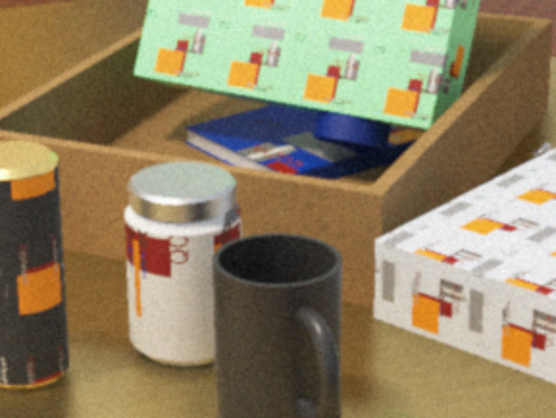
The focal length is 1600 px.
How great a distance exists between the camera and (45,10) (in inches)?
64.40

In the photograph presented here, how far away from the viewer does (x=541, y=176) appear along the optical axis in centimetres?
106.0

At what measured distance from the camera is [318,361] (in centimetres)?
80.4

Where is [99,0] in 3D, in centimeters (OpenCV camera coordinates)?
(-18.6, -21.8, 166.7)

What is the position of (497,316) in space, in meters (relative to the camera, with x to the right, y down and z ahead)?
(0.122, 0.060, 0.927)

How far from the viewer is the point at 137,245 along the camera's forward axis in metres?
0.91

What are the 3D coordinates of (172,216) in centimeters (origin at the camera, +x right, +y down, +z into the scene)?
(-5.9, 0.4, 89.2)

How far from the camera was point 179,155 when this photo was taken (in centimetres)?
123.8

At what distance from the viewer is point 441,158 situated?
107.7cm

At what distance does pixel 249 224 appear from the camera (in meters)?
1.02

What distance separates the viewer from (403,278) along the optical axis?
3.161ft

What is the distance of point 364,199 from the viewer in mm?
978
